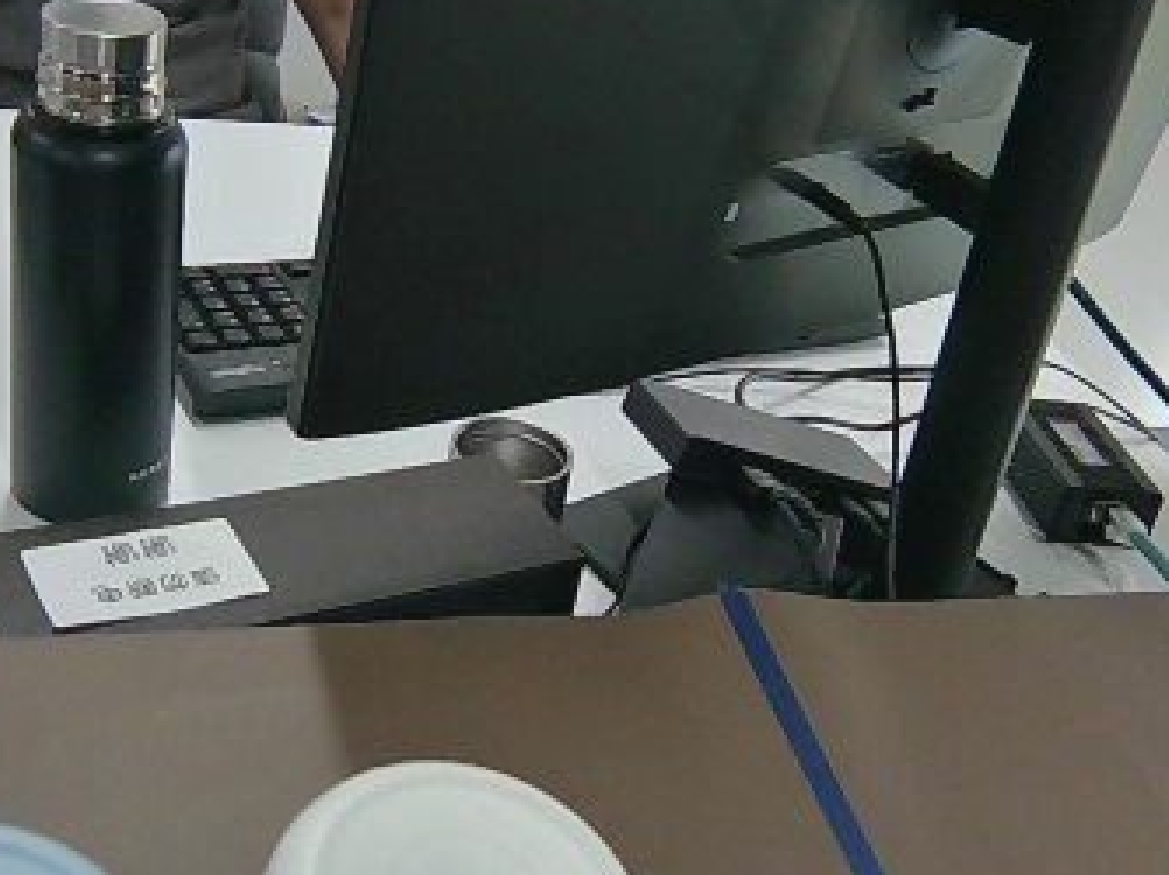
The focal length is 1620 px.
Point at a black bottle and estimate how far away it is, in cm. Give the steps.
Position in the image: (99, 169)
Edges: (12, 259), (180, 259)
Apparent size = 180 - 12 = 168 px
Actual size ≈ 6.7 cm
Distance = focal length × actual size / apparent size = 1620 × 6.7 / 168 = 64.6 cm
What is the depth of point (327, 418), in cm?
56.6
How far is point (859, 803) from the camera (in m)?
0.50
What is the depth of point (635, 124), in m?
0.56
